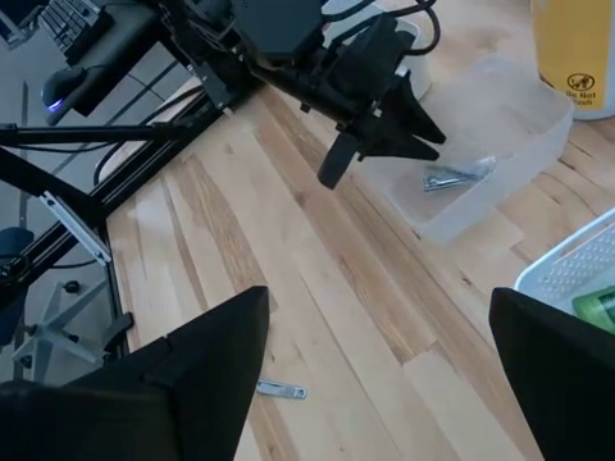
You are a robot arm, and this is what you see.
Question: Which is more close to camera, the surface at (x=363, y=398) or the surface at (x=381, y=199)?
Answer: The surface at (x=363, y=398).

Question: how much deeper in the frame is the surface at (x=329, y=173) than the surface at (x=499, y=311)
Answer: Approximately 28.1 centimeters.

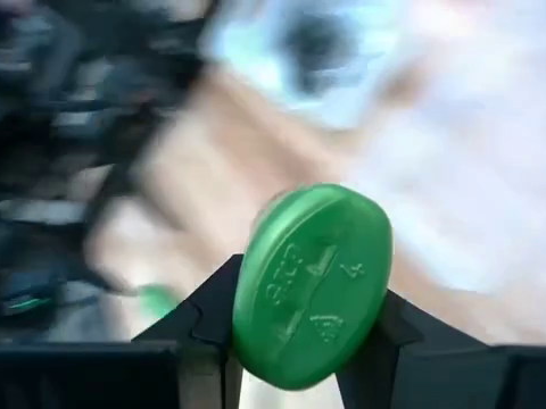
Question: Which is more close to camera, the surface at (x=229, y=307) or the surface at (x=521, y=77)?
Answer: The surface at (x=229, y=307).

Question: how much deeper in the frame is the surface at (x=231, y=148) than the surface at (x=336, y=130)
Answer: Approximately 9.5 centimeters.

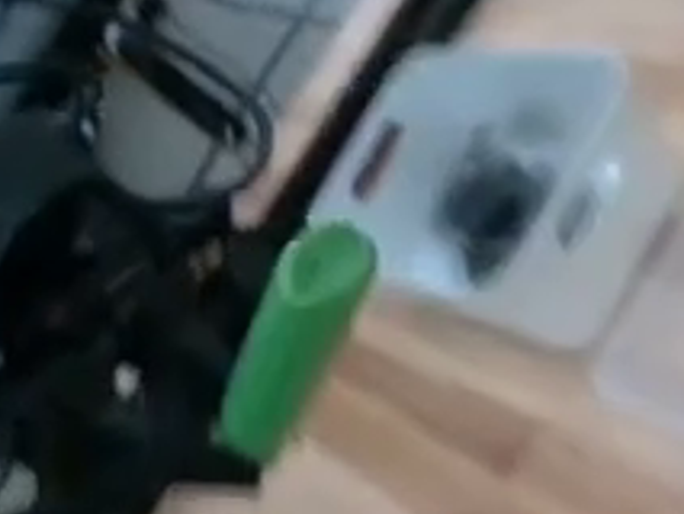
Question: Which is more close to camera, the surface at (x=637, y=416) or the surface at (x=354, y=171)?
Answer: The surface at (x=637, y=416).

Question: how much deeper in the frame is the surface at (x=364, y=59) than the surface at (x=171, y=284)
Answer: Approximately 47.1 centimeters.

